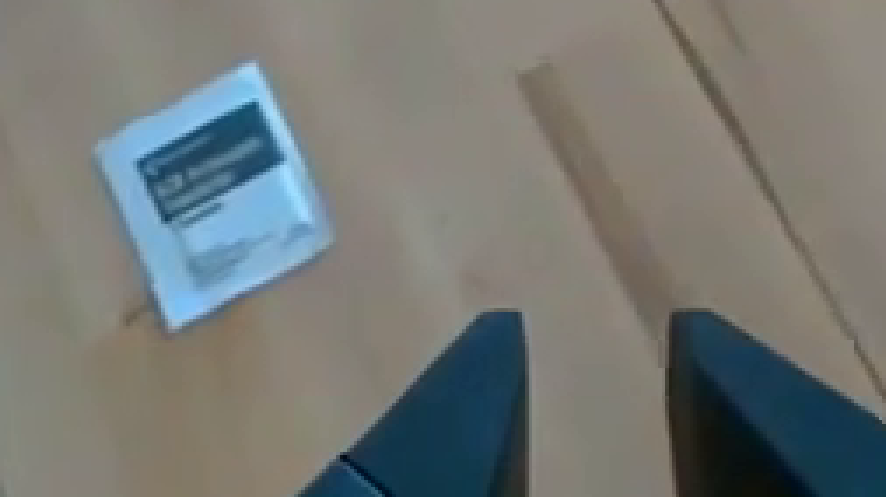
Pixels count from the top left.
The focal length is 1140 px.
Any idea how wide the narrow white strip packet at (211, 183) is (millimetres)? 50mm
